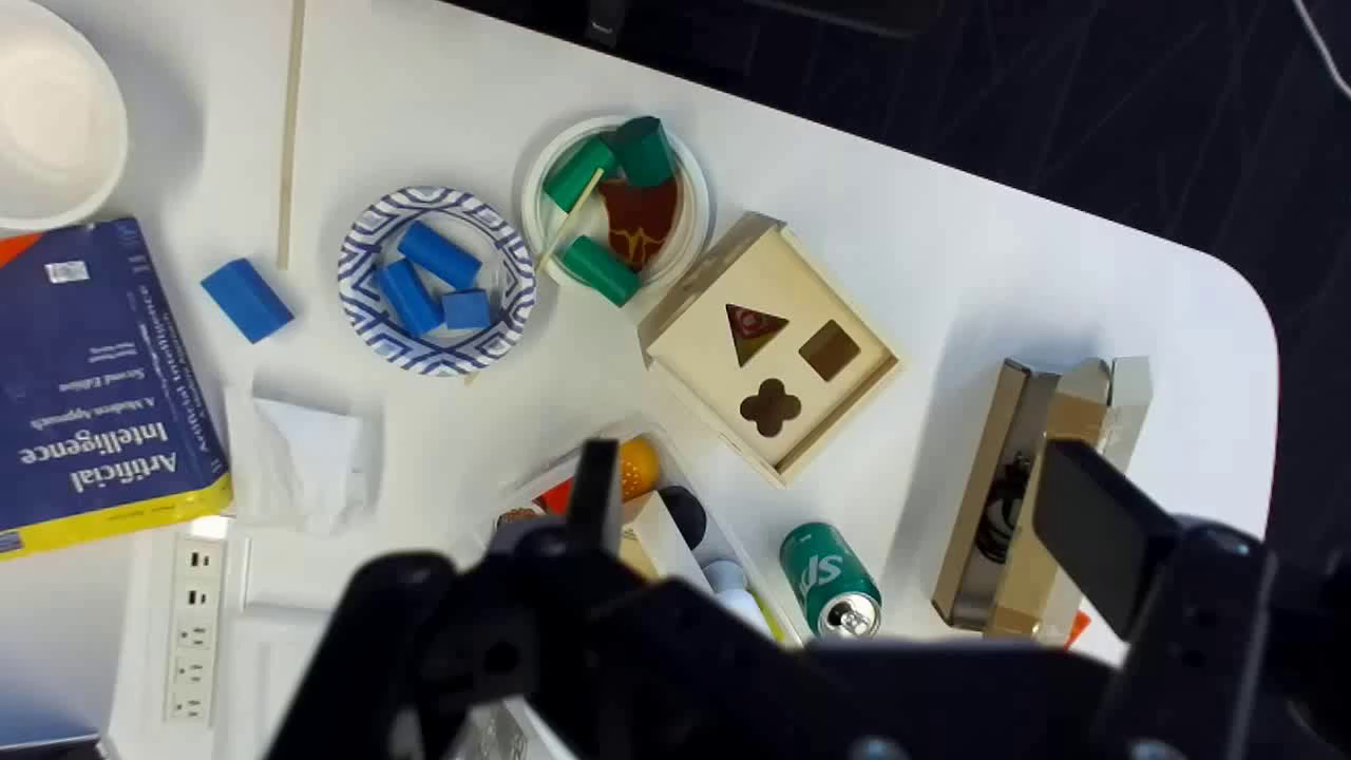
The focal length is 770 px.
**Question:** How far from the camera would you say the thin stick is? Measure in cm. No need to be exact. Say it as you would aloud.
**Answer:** sixty-one centimetres

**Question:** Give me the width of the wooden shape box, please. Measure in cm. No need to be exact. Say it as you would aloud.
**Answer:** eighteen centimetres

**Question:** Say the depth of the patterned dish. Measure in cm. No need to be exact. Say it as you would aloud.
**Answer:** sixty-two centimetres

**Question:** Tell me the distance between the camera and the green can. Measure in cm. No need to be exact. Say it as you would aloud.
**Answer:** sixty-nine centimetres

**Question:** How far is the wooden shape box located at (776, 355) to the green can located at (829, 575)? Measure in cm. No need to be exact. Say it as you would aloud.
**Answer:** twenty-one centimetres

